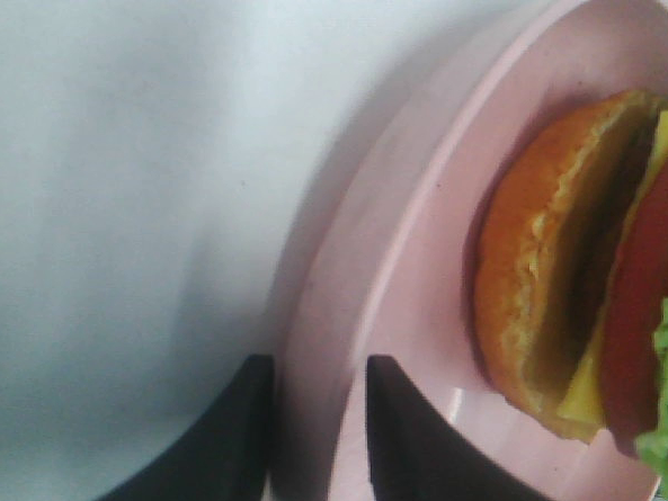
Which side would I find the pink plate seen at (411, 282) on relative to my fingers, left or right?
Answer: Right, as far as I can tell.
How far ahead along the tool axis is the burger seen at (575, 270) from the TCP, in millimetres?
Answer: Roughly 31mm.
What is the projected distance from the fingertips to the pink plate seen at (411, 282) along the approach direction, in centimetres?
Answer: Something like 3.0cm.
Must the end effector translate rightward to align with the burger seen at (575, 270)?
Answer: Yes
